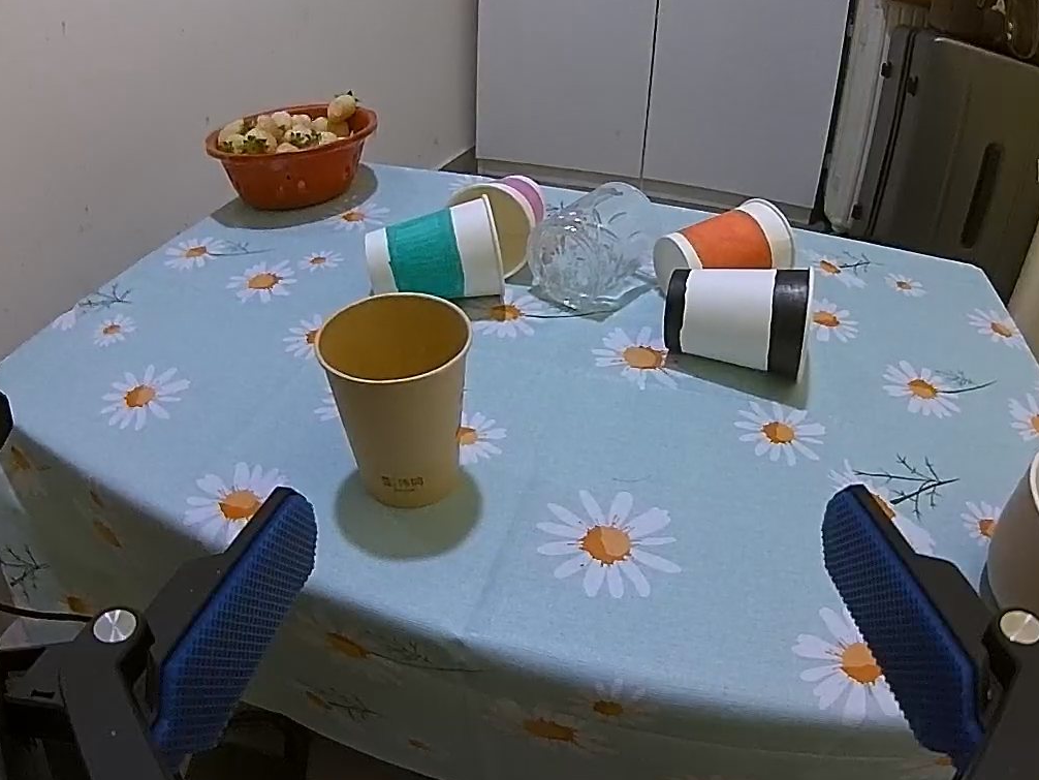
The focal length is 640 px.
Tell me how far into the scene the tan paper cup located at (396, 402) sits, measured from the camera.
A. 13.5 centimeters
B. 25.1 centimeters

B

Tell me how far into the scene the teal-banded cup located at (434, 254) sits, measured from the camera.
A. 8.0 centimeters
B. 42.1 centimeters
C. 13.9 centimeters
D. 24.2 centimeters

B

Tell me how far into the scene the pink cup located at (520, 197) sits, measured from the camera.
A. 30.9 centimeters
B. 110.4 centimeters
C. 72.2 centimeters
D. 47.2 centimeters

D

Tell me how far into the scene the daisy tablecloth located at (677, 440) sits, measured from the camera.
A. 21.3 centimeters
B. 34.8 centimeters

B

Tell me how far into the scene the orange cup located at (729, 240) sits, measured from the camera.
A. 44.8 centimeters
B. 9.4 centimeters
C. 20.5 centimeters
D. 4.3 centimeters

A

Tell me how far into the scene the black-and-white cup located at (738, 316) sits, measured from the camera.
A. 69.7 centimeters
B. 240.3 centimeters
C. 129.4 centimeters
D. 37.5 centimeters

D

